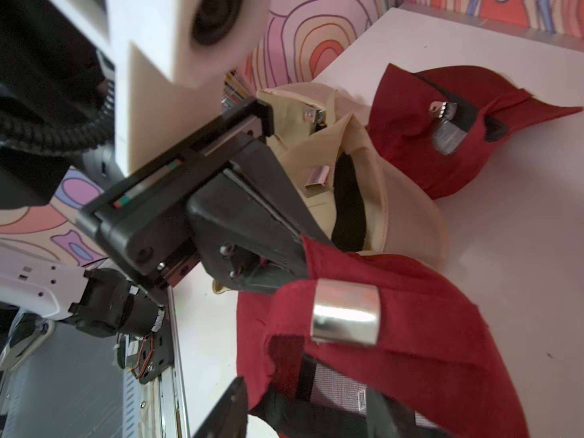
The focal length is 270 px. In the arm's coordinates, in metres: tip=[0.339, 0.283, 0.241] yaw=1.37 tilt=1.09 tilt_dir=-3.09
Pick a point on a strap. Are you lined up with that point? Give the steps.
Strap: at (326, 263)
Where the gripper would land, going straight down: (404, 411)
Gap right in the picture: about 0.013 m (as if seen from straight overhead; perspective puts the point's pixel left of the landing spot)
Gap up in the picture: about 0.037 m
Picture right, in the arm's axes = (cos(yaw), sin(yaw)) = (cos(1.37), sin(1.37)) = (0.199, 0.980)
Picture up, in the arm's axes = (-sin(yaw), cos(yaw)) = (-0.980, 0.199)
Move = gap right * picture right + gap up * picture up = 0.013 * (0.199, 0.980) + 0.037 * (-0.980, 0.199) = (-0.034, 0.020) m
Goal = tip + move = (0.339, 0.283) + (-0.034, 0.020) = (0.305, 0.303) m
Length of the move = sqrt((-0.034)^2 + 0.020^2) = 0.039 m
Lined up (within 0.02 m)? 0.039 >= 0.02, so no
